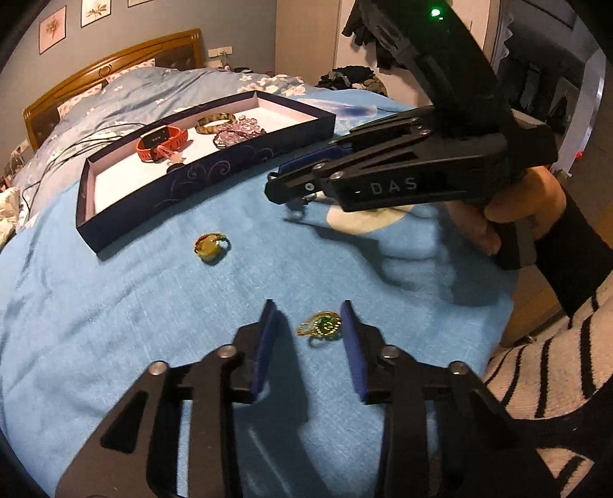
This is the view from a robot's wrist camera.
<question>Is distance camera to point (419,185) smaller than 5.3 centimeters? Write 1 for yes and 0 for no.</question>
<answer>0</answer>
<question>Which is the more faraway one, point (203,412) or point (241,96)? Reply in plain English.</question>
<answer>That would be point (241,96).</answer>
<question>between point (357,420) and point (377,117) which is further from camera
Reply in plain English.</question>
<answer>The farther one is point (377,117).</answer>
